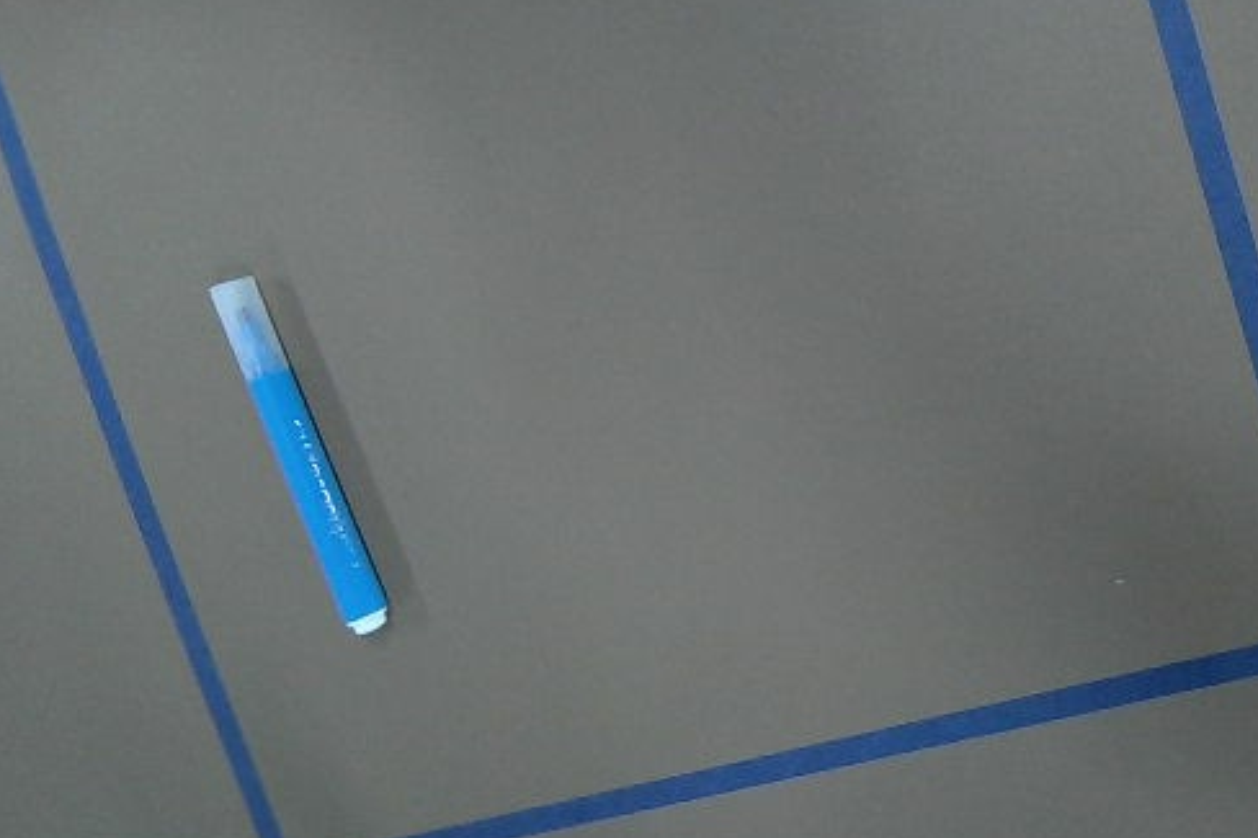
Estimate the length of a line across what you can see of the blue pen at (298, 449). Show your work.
Actual span ≈ 13.3 cm
Edges: (230, 282), (373, 630)
Span in the image = √((373 - 230)² + (630 - 282)²) = 376 px
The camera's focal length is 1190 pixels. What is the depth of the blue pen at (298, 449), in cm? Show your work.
Depth = focal length · actual span / span in the image = 1190 · 13.3 / 376 = 42.1 cm
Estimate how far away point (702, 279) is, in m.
0.39
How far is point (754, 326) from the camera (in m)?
0.39
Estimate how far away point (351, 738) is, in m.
0.44
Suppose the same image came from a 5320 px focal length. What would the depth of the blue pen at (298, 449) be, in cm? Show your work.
Depth = focal length · actual span / span in the image = 5320 · 13.3 / 376 = 188.2 cm
